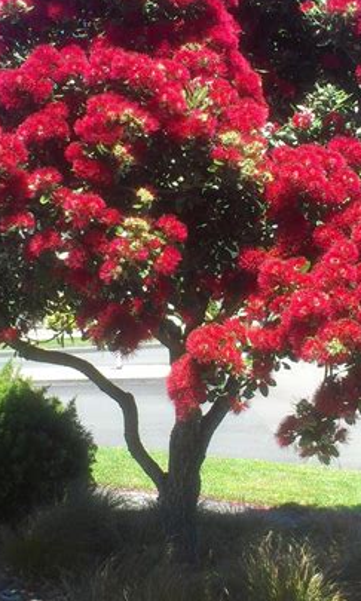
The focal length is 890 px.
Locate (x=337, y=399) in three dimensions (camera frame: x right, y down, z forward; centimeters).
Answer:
(63, 39, 364)

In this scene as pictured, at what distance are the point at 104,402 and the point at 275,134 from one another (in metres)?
12.0

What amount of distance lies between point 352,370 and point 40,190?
1.44 metres

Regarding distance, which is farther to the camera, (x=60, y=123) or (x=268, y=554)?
(x=268, y=554)

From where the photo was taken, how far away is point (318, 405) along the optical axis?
3725 mm

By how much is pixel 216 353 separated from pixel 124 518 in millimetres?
3159

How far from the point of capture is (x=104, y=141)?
3.50m

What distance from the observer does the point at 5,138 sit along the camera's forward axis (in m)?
3.62

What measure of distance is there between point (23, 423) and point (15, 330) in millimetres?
2202

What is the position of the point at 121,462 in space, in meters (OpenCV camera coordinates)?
(-0.68, 1.83, 10.37)

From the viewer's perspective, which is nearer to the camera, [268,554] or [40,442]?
[268,554]

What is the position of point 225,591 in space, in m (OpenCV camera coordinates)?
(0.24, 1.55, 4.96)

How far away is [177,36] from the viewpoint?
4016 mm

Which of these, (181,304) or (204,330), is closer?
(204,330)

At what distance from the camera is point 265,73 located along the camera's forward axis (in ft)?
15.4

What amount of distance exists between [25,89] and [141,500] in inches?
200

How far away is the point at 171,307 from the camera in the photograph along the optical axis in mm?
4592

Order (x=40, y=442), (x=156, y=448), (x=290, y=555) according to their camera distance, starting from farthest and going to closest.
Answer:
(x=156, y=448) > (x=40, y=442) > (x=290, y=555)

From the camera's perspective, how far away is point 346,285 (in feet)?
10.7

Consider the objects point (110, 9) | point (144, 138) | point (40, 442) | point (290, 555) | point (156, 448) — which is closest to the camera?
point (144, 138)

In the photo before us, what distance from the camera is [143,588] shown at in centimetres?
484

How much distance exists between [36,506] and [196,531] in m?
1.39

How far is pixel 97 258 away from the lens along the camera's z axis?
3.59 m
